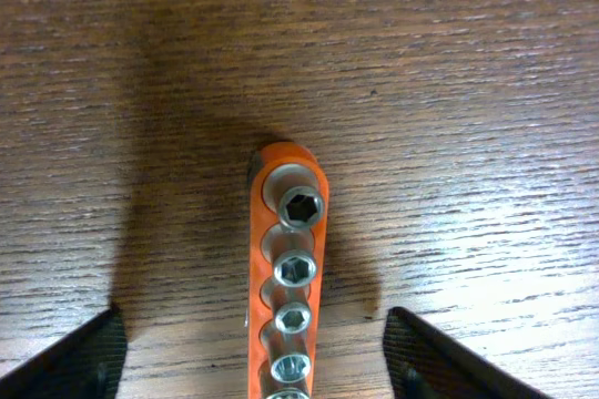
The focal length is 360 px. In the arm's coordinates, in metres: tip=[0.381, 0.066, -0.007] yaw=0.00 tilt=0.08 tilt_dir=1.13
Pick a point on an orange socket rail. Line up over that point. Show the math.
Orange socket rail: pixel (284, 153)
Where the gripper would land: (253, 327)
Error right in the picture ≈ 0.006 m
Error up in the picture ≈ 0.048 m
Picture right, in the arm's axes = (cos(yaw), sin(yaw)) = (cos(0.00), sin(0.00)) = (1.000, 0.000)
Picture up, in the arm's axes = (-sin(yaw), cos(yaw)) = (0.000, 1.000)
Move = error right × picture right + error up × picture up = 0.006 × (1.000, 0.000) + 0.048 × (0.000, 1.000) = (0.006, 0.048) m
Goal = tip + move = (0.381, 0.066) + (0.006, 0.048) = (0.387, 0.114) m
Distance to move = √(0.006² + 0.048²) = 0.048 m
Lined up to begin with (within 0.02 m)? 0.048 ≥ 0.02, so no
